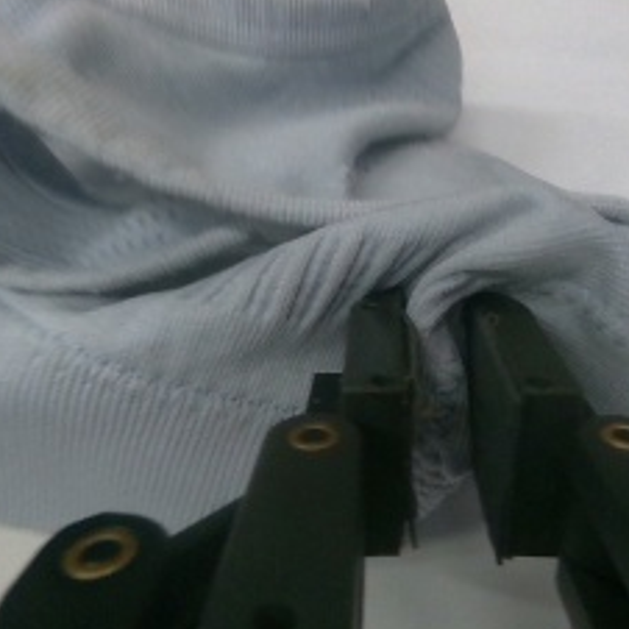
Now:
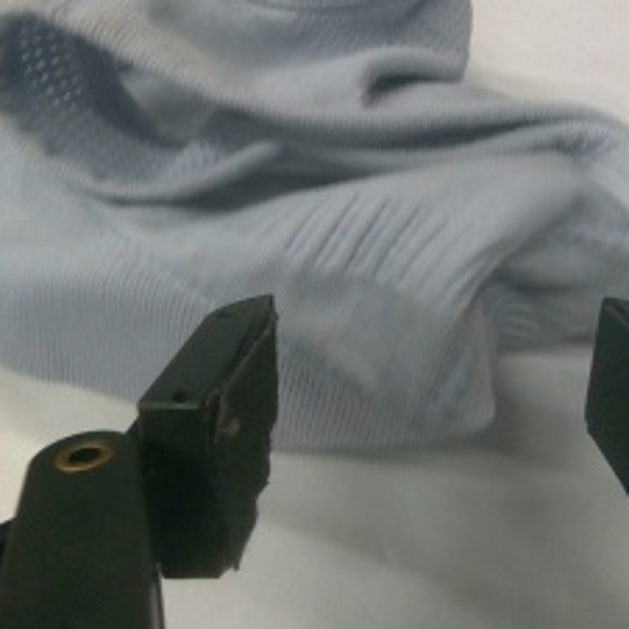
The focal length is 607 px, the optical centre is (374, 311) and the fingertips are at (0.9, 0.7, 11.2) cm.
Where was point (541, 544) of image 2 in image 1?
out of view
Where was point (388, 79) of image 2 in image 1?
[376, 144]
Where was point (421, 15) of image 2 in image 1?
[409, 62]
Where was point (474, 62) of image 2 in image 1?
[467, 103]
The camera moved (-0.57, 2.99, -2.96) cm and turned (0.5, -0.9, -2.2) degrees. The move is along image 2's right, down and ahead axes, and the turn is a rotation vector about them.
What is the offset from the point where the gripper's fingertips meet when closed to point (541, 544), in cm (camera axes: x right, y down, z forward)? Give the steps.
In image 1: out of view, so can't triangulate
Depth by eye ≈ 14.2 cm
Right of the camera = (x − centre x) × depth ÷ focal length = (541 − 374) × 14.2 ÷ 607 = 3.9 cm
Down from the camera = (y − centre y) × depth ÷ focal length = (544 − 311) × 14.2 ÷ 607 = 5.5 cm
Offset = (right, down, depth) − fingertips = (3.9, 5.5, 14.2) − (0.9, 0.7, 11.2) = (3.0, 4.8, 3.0) cm
Between the fingers? no
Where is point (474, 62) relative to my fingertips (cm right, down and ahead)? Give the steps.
In image 1: (467, 103)
Lens distortion: small
Corrected for the turn = (467, 103) rotated by (-0.5, 0.9, 2.2) degrees = (484, 112)
Parallax in y = 112 − 62 = 50 px
Pixels from centre = 112 − 311 = -199 px
Depth = (focal length × move down − pixels from centre × move ahead) ÷ parallax = (607 × 2.99 − (-199) × (-2.96)) ÷ 50 = (1814.93 − 589.04) ÷ 50 = 1225.89 ÷ 50 = 24.5 cm
Right of the camera = (x − centre x) × depth ÷ focal length = (474 − 374) × 24.5 ÷ 607 = 4.0 cm
Down from the camera = (y − centre y) × depth ÷ focal length = (62 − 311) × 24.5 ÷ 607 = -10.1 cm
Offset = (right, down, depth) − fingertips = (4.0, -10.1, 24.5) − (0.9, 0.7, 11.2) = (3.1, -10.8, 13.3) cm
Between the fingers? no
